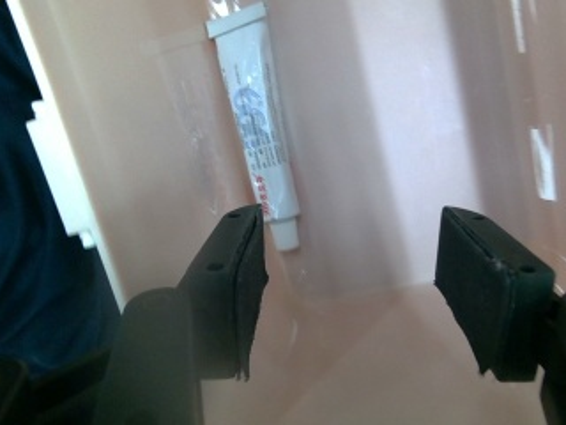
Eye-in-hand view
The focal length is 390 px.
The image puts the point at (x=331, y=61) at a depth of 203 mm.
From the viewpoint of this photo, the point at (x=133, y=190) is 126 mm away.
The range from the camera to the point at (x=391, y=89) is 198 mm.
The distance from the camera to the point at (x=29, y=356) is 340 mm.
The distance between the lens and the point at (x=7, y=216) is 292 mm.
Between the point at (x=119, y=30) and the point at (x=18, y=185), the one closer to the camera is the point at (x=119, y=30).
